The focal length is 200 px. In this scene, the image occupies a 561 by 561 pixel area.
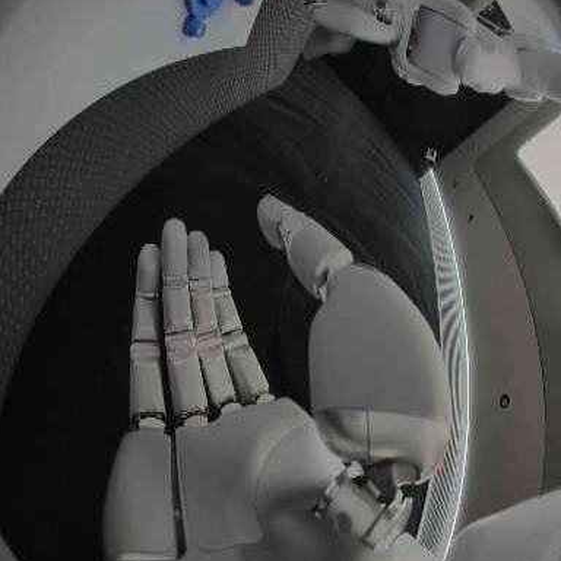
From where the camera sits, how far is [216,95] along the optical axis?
0.298m

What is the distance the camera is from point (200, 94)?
0.828 ft

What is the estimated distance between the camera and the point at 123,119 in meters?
0.146

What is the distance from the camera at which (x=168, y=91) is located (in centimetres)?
18.5

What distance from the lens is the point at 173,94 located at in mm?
196

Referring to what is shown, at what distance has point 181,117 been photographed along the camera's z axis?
0.248 meters

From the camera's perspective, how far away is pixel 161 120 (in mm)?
209

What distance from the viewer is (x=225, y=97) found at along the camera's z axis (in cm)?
32.9
